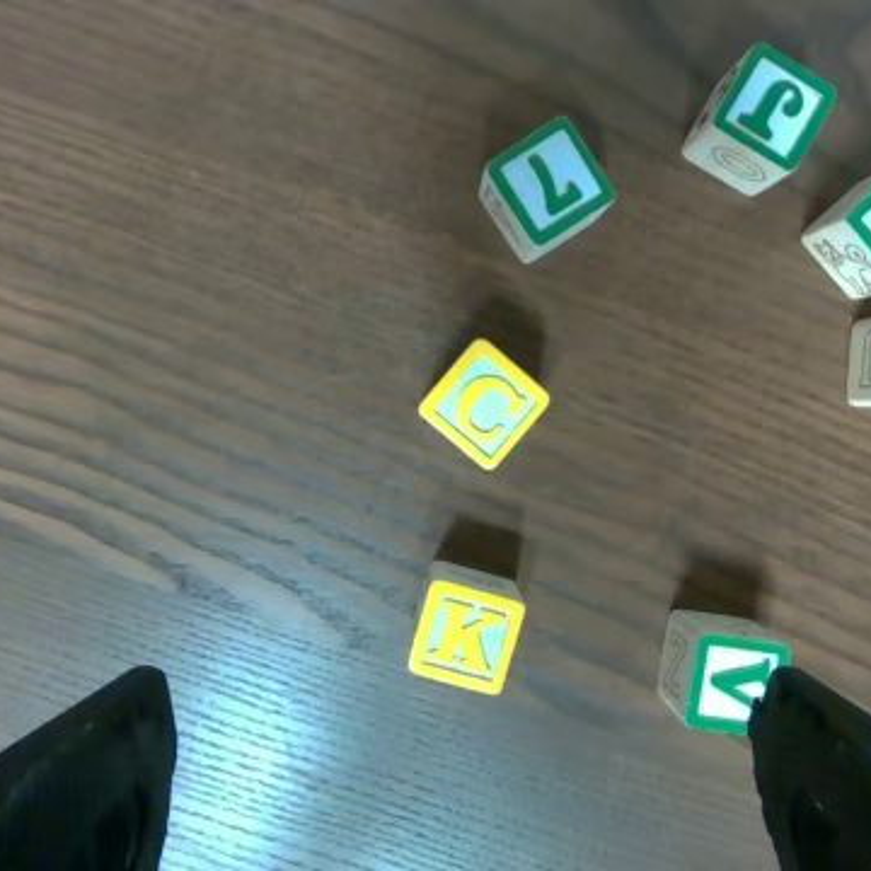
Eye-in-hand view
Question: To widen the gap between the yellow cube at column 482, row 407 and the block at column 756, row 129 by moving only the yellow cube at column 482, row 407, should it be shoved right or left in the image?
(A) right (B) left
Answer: B

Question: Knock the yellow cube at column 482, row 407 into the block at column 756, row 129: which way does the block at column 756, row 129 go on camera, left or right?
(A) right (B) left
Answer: A

